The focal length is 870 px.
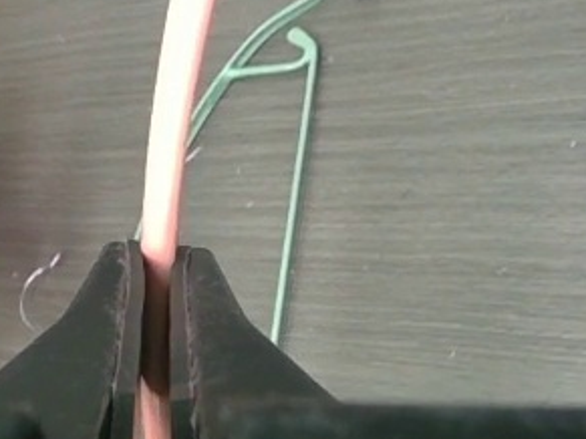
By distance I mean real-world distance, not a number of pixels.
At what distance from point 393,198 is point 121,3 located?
0.916 feet

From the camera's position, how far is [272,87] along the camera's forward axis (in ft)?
1.796

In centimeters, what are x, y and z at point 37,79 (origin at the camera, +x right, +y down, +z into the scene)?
(-20.1, -11.0, 66.0)

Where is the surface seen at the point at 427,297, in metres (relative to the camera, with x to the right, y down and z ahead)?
(0.067, 0.039, 0.464)

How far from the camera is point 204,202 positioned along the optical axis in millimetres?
548

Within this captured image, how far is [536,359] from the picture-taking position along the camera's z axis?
0.431 metres

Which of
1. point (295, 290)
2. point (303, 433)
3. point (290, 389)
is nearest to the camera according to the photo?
point (303, 433)

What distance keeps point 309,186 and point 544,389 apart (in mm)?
169

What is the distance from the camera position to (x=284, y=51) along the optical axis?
1.809 feet

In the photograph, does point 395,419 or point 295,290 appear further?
point 295,290

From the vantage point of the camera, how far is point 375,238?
0.486m

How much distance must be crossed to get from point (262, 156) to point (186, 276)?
16.52 inches

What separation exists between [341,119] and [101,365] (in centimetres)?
43.7

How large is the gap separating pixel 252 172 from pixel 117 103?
134 millimetres

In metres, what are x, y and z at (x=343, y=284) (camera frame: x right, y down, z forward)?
(0.026, 0.035, 0.489)

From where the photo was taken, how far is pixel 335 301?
0.488 metres

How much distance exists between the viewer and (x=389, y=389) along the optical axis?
1.510 ft

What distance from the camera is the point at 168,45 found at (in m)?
0.126

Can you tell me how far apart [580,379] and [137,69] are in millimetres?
354

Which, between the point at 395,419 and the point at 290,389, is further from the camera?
the point at 290,389

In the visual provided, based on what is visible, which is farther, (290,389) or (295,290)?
(295,290)

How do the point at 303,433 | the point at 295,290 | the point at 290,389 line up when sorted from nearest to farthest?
the point at 303,433, the point at 290,389, the point at 295,290

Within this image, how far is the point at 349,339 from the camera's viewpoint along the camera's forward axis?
47.8 centimetres
